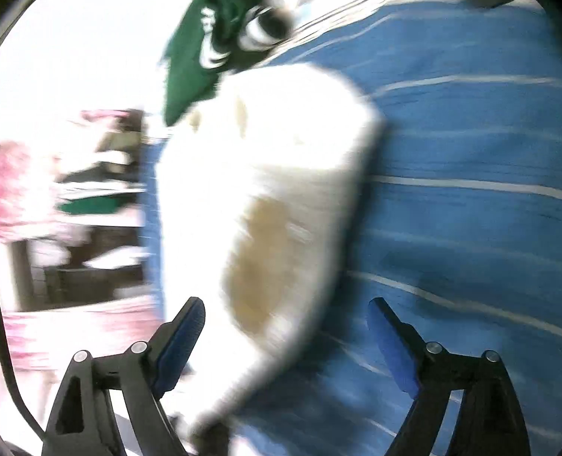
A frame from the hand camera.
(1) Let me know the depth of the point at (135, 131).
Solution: 63.9in.
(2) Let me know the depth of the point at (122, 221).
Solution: 65.3in.
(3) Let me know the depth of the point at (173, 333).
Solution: 3.1in.
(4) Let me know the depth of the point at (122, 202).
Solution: 63.8in.
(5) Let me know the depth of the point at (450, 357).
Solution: 2.2in.
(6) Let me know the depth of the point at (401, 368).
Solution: 2.5in.
